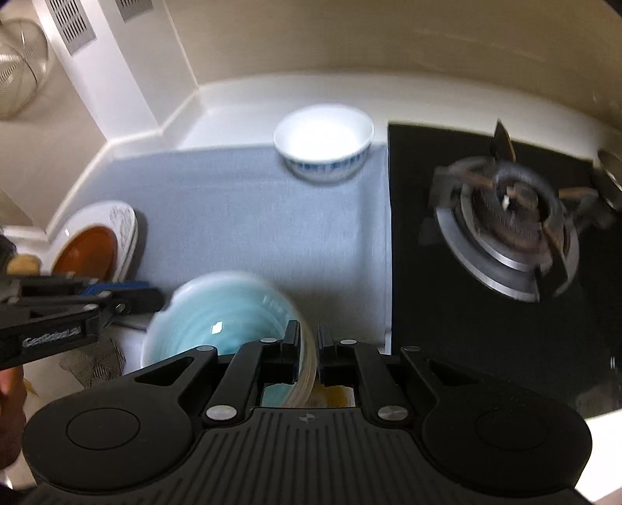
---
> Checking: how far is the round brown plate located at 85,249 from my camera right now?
34.6 centimetres
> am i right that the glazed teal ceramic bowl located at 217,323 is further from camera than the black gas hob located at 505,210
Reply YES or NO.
NO
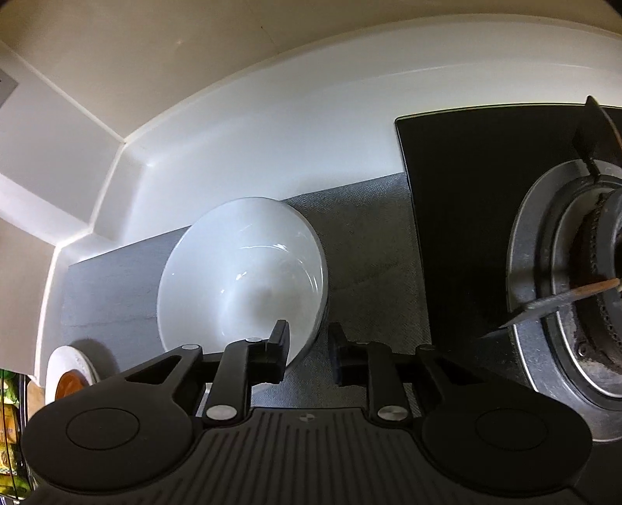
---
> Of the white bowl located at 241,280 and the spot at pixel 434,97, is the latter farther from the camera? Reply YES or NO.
YES
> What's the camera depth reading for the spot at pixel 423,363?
7.8 centimetres
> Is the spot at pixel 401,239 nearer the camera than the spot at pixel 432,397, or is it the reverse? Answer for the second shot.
the spot at pixel 432,397
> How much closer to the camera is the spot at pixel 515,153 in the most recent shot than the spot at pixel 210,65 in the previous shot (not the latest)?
27.1 centimetres
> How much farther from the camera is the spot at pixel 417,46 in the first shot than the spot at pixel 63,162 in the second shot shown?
8.7 centimetres
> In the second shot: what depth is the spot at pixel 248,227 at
16.5 centimetres
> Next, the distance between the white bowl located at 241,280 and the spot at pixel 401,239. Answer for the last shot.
10.5 centimetres
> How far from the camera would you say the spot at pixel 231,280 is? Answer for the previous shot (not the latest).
17.2 centimetres
